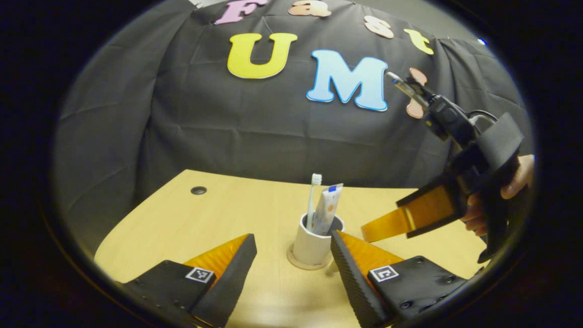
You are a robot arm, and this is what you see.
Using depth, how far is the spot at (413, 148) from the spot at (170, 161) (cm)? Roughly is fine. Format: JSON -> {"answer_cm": 142}
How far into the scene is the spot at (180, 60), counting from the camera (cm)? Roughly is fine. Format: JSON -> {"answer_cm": 57}
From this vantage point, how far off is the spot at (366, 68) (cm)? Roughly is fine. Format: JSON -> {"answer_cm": 62}
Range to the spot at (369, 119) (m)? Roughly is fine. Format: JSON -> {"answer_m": 0.70}
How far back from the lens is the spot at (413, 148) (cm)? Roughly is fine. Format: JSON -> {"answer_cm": 73}
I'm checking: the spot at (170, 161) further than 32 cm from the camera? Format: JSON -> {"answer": true}
